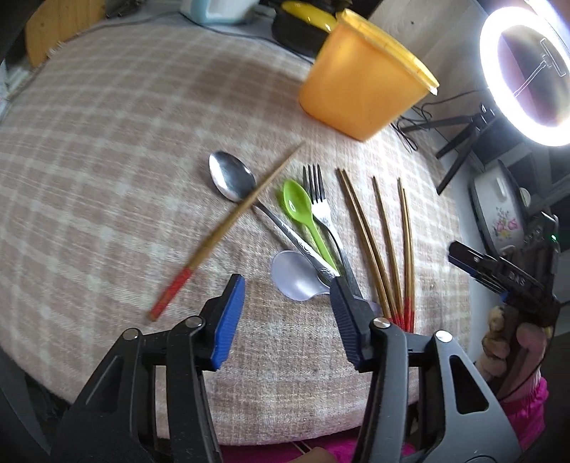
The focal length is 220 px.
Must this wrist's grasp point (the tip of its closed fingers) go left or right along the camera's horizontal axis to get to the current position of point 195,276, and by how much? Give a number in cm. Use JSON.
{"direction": "left", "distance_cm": 6.6}

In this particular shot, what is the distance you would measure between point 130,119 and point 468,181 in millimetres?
828

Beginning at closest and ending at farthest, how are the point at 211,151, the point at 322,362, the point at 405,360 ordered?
1. the point at 405,360
2. the point at 322,362
3. the point at 211,151

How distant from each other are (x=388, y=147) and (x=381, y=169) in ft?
0.231

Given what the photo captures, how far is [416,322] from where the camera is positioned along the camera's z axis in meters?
0.219

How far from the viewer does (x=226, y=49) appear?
25.5 centimetres

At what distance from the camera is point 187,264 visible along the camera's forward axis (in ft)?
0.479

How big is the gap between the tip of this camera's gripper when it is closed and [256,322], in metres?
0.050

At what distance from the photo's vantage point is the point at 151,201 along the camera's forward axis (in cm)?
15.1

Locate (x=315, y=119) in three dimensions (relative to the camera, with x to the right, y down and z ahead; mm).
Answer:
(38, -138, 263)

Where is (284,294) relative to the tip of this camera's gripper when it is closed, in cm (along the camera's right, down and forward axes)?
(-0.1, 2.1, 4.0)

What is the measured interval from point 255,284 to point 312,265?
52 millimetres

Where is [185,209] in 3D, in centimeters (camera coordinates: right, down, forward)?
(-8.0, -1.3, 16.1)

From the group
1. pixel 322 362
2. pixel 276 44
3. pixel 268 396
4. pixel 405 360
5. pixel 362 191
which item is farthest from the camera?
pixel 276 44

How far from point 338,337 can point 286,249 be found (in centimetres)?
9.3

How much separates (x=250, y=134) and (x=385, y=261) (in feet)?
0.664

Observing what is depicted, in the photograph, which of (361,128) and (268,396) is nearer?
(268,396)

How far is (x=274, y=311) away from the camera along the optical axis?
0.163 metres

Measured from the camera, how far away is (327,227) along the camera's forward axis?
0.207 metres

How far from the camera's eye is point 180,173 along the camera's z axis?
0.168 meters

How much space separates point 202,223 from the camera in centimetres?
16.3

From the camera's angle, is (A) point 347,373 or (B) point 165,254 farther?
(A) point 347,373

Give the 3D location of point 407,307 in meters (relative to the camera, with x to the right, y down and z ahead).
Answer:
(0.141, 0.096, 0.216)

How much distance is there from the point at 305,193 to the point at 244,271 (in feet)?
0.296

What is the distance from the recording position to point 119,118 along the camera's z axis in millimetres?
156

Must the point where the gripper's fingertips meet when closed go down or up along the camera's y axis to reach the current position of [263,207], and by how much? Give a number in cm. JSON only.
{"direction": "up", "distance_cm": 5.0}

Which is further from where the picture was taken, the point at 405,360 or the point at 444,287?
the point at 444,287
